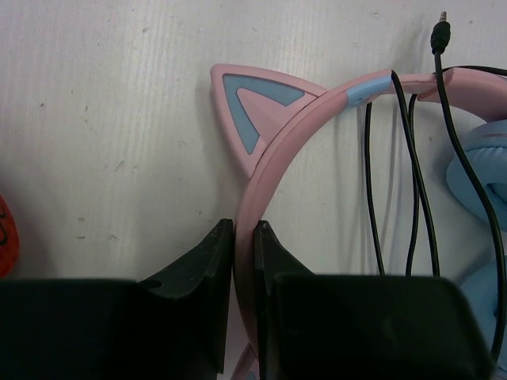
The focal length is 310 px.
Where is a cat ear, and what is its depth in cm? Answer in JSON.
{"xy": [257, 100], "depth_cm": 14.1}
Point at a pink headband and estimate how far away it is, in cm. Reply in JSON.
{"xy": [283, 127], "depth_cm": 14.1}
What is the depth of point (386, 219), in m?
0.180
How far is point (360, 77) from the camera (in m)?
0.146
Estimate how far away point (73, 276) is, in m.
0.139
